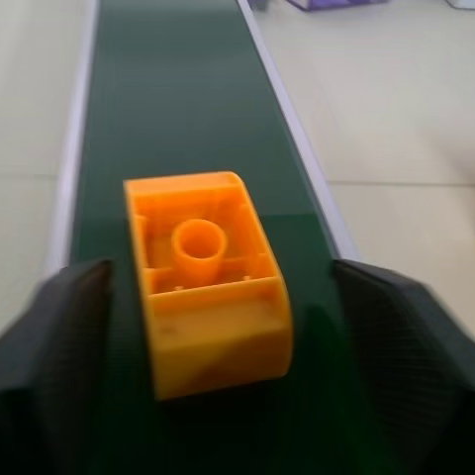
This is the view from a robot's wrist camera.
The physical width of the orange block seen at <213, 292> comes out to 33 mm.
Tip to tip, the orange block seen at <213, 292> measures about 58 mm.
